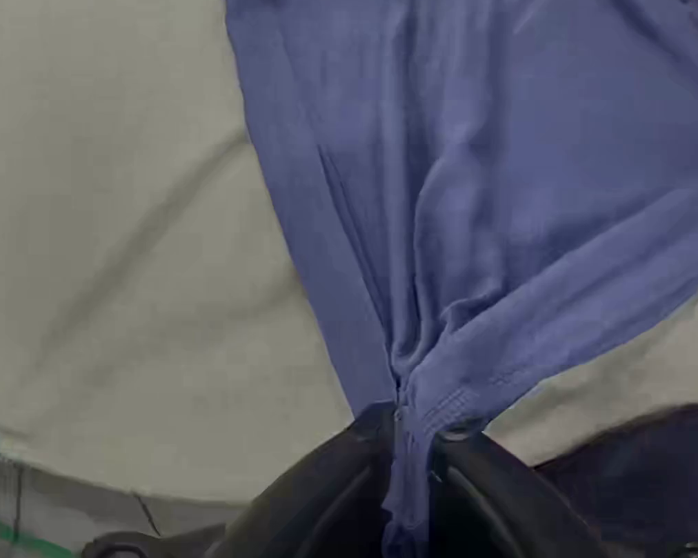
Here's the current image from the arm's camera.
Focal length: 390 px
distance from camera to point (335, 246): 8 in
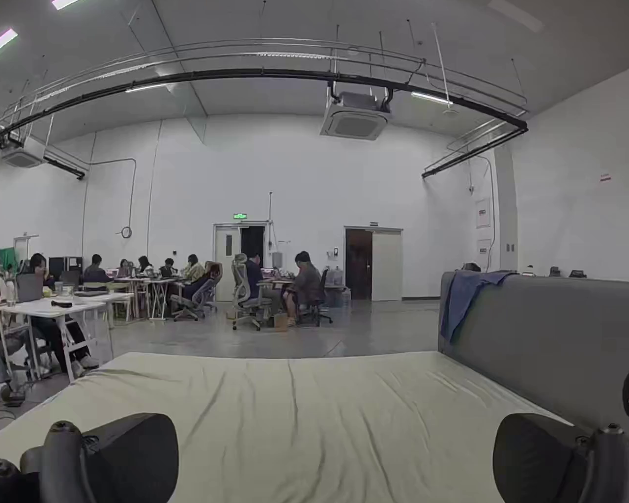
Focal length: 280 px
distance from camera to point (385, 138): 309 in
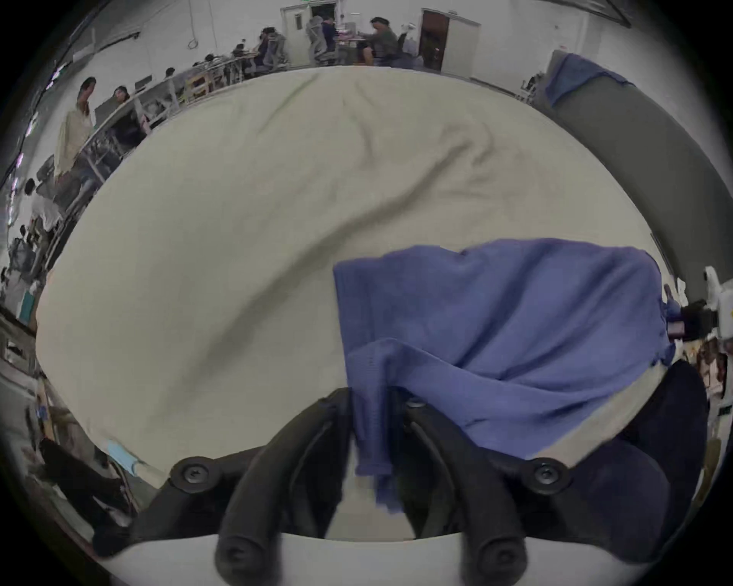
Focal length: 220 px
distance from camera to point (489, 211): 7 in
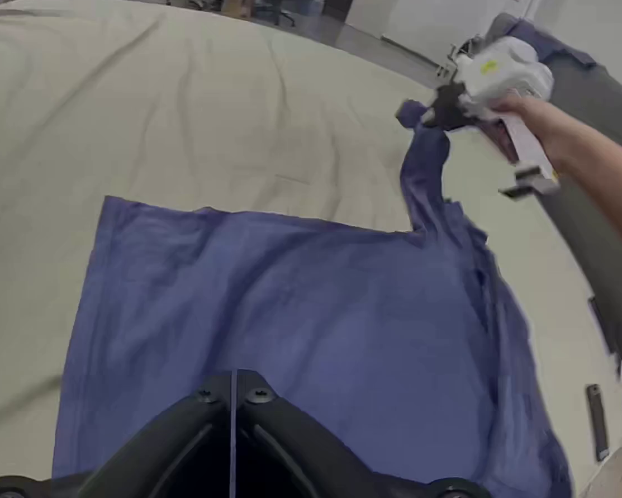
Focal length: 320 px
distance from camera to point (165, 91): 17 in
